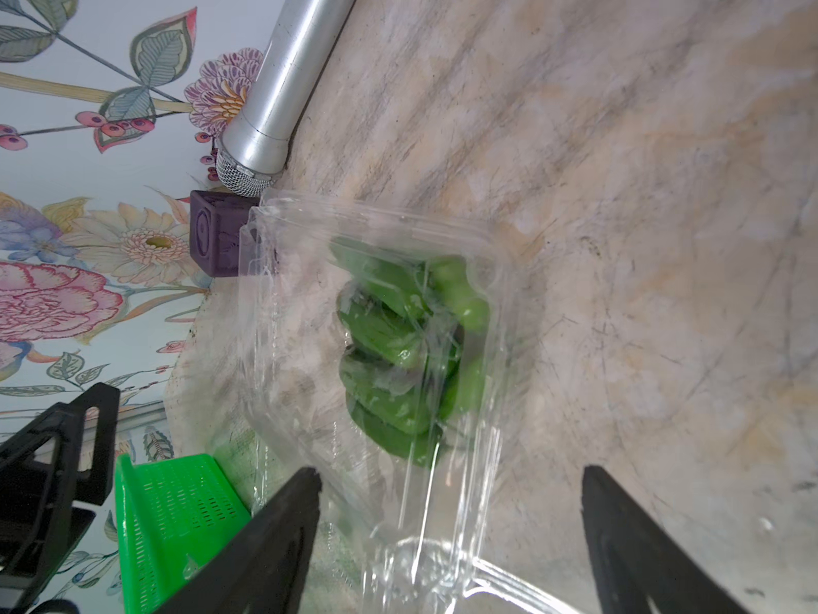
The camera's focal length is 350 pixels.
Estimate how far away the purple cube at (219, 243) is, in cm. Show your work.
True size ≈ 6.6 cm
Opposite edges: (216, 276), (224, 193)
Size in pixels = √((224 - 216)² + (276 - 193)²) = 83 px
Depth = focal length × true size / size in pixels = 350 × 6.6 / 83 = 27.8 cm
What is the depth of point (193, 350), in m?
0.517
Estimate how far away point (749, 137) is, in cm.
10.9
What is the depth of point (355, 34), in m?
0.227
